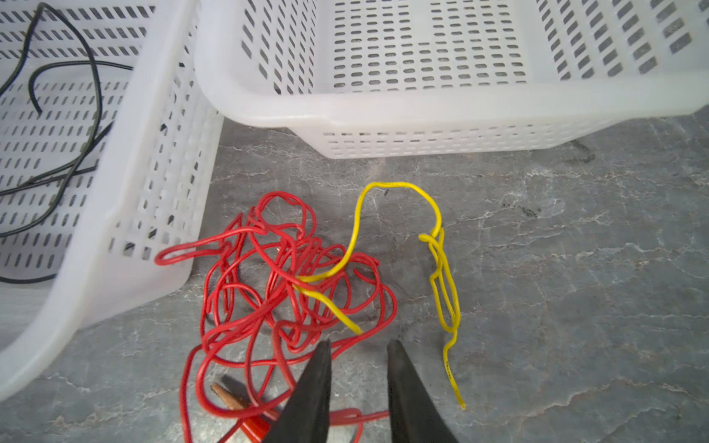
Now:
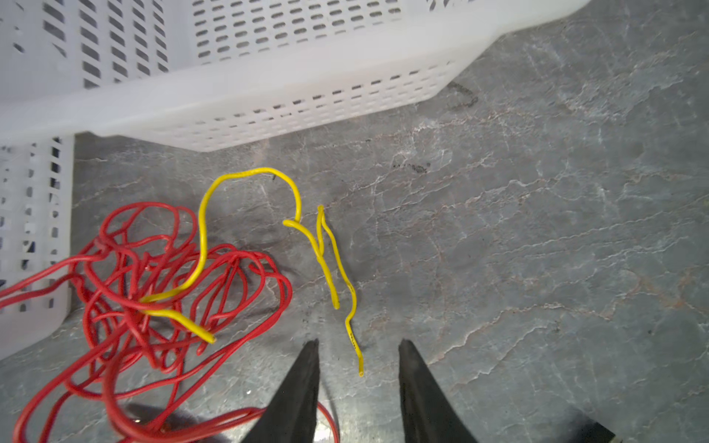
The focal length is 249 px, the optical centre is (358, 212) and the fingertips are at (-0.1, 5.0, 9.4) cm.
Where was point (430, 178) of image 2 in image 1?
[540, 224]
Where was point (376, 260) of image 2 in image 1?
[478, 293]
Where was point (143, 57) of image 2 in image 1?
[291, 68]
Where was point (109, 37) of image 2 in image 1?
[275, 46]
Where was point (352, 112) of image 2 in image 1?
[474, 148]
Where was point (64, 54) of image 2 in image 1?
[250, 55]
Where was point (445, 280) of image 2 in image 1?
[549, 330]
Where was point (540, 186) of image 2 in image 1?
[661, 255]
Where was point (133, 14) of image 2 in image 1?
[294, 33]
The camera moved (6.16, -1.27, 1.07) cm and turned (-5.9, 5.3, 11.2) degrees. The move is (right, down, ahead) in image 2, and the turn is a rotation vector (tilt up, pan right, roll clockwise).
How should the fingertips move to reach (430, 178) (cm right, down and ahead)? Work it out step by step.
In image 1: (540, 224)
Lens distortion: small
Without the rotation = (540, 224) rotated by (5.9, -5.3, -11.2) degrees = (505, 167)
Parallax in x = 505 - 430 = 75 px
Pixels from centre = 505 - 358 = 147 px
Depth = (focal length * move right - pixels from centre * move ahead) / parallax = (249 * 6.16 - 147 * 1.07) / 75 = (1533.84 - 157.29) / 75 = 1376.55 / 75 = 18.4 cm
Right of the camera = (x - centre x) * depth / focal length = (430 - 358) * 18.4 / 249 = 5.3 cm
Down from the camera = (y - centre y) * depth / focal length = (178 - 212) * 18.4 / 249 = -2.5 cm
Offset = (right, down, depth) - fingertips = (5.3, -2.5, 18.4) - (-0.1, 5.0, 9.4) = (5.4, -7.5, 9.0) cm
Would closing now pinch that exact spot? no
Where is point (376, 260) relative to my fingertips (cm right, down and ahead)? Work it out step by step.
In image 1: (478, 293)
Lens distortion: small
Without the rotation = (478, 293) rotated by (5.9, -5.3, -11.2) degrees = (459, 242)
Parallax in x = 459 - 376 = 83 px
Pixels from centre = 459 - 358 = 101 px
Depth = (focal length * move right - pixels from centre * move ahead) / parallax = (249 * 6.16 - 101 * 1.07) / 83 = (1533.84 - 108.07) / 83 = 1425.77 / 83 = 17.2 cm
Right of the camera: about 1.3 cm
Down from the camera: about 3.1 cm
Offset = (right, down, depth) - fingertips = (1.3, 3.1, 17.2) - (-0.1, 5.0, 9.4) = (1.4, -1.9, 7.8) cm
Would closing now pinch that exact spot? no
